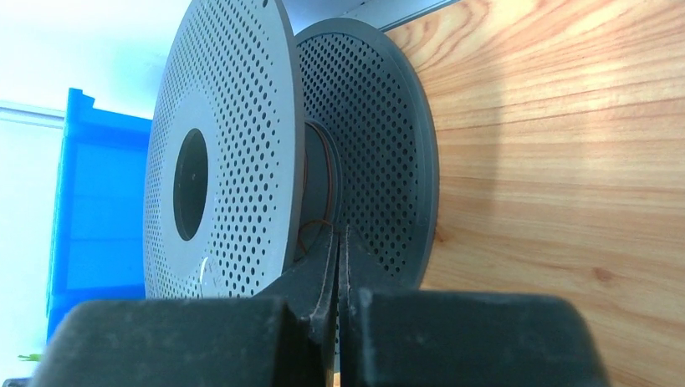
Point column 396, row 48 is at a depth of 15.7 cm.
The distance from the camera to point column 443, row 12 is 14.5 cm.
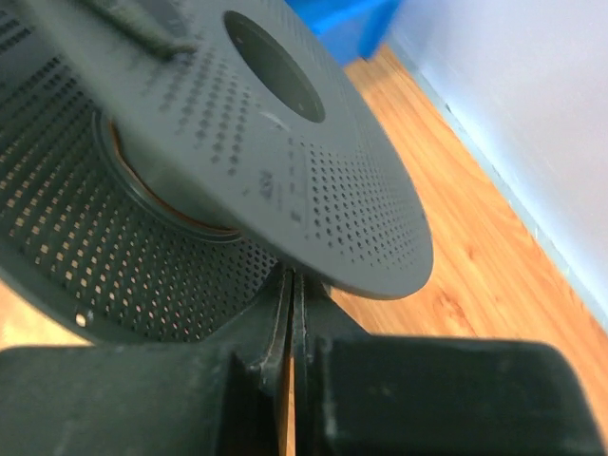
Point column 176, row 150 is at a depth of 7.5 cm.
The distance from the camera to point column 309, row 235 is 9.6 cm.
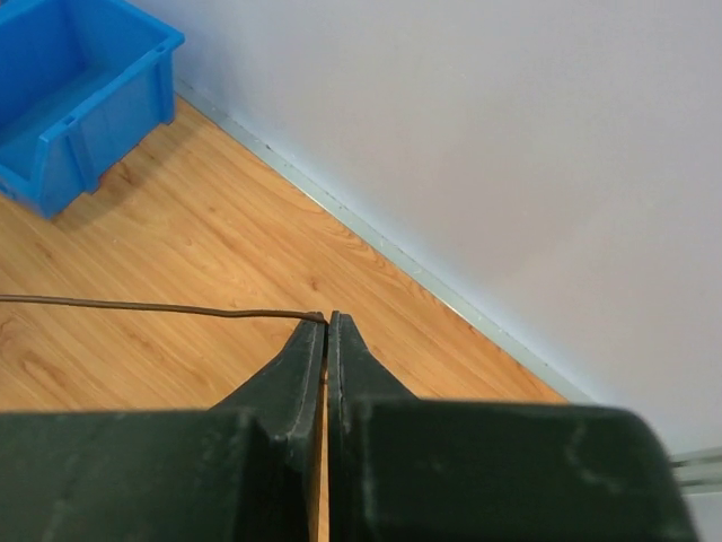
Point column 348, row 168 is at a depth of 57.8 cm.
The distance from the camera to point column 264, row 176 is 60.2 cm.
